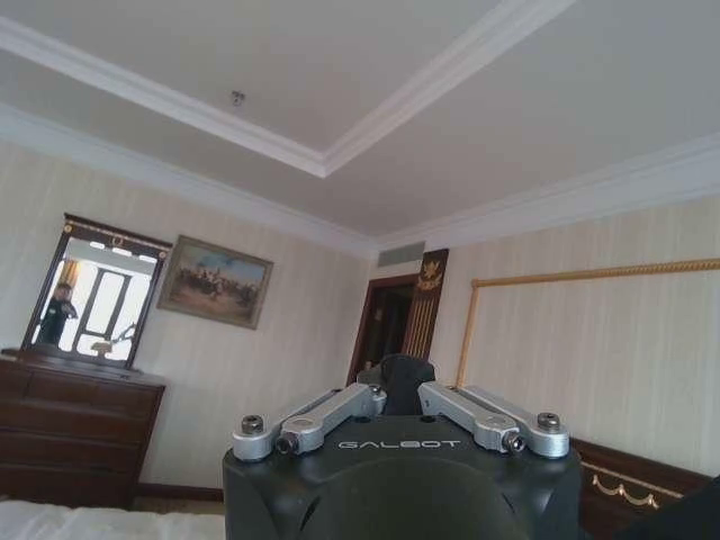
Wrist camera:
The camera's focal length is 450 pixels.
(1) Distance from camera to the spot at pixel (655,323): does it exceed 83 cm?
Solution: Yes
(2) what depth is the spot at pixel (640,164) at
Report lengths in cm. Just the number.
Solution: 206
(3) How far away does the spot at pixel (458,224) sit from the point where this was shot, in cm? Just the number.
Solution: 325
(4) Depth of the spot at pixel (228,396) from the viewer, in cm? Just the number.
Solution: 362
(5) Please identify which of the spot at pixel (665,349) and the spot at pixel (198,366) is nearest the camera.
Solution: spot at pixel (665,349)
(6) Guess how far the spot at pixel (437,195) is from the lens. Report lengths in cm. Just the number.
Solution: 300
(7) what's the real distance the spot at pixel (198,366) to the spot at pixel (228,396)
Report lengths in cm. Just the number.
Solution: 35
